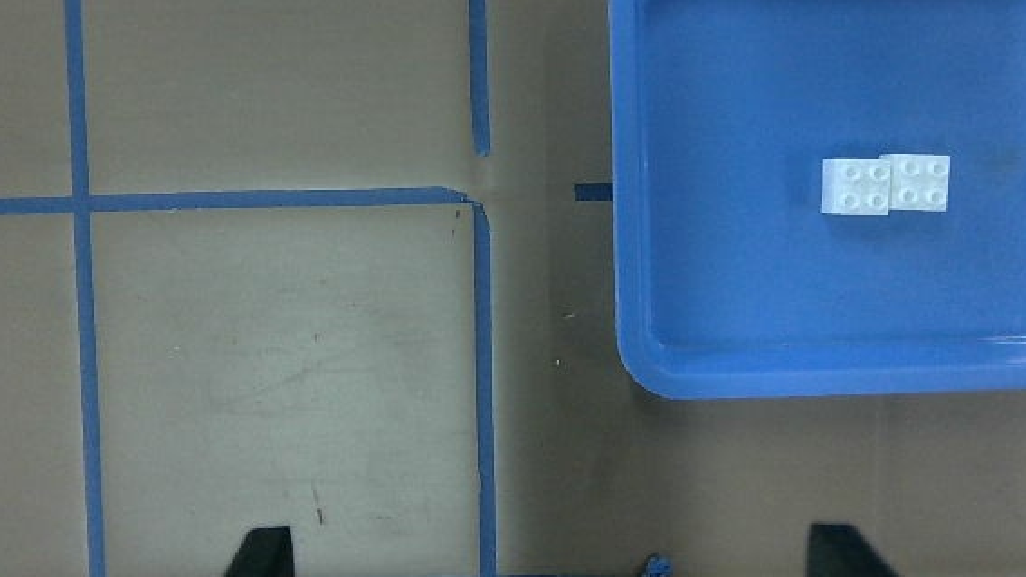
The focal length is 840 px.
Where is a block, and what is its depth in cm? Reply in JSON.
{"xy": [856, 185], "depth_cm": 48.1}
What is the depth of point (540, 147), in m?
0.502
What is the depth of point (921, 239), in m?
0.502
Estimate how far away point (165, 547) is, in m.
0.516
